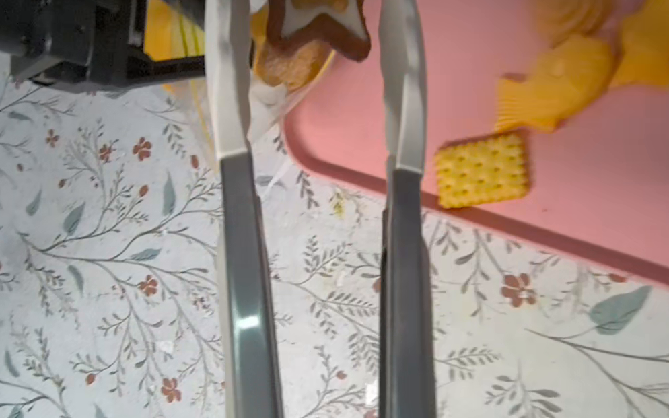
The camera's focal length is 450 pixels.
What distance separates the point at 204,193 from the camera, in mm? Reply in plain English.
In camera coordinates, the point at 204,193 has a depth of 327 mm.
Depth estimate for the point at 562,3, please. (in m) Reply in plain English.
The point at 562,3 appears at a camera distance of 0.24 m.
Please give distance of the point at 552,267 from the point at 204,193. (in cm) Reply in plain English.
Between the point at 552,267 and the point at 204,193, the distance is 23 cm.
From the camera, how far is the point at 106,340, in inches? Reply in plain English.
The camera is separated from the point at 106,340 by 14 in.
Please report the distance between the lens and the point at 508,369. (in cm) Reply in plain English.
Relative to the camera, the point at 508,369 sits at a depth of 25 cm.
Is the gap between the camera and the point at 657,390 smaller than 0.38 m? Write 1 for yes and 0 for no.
1
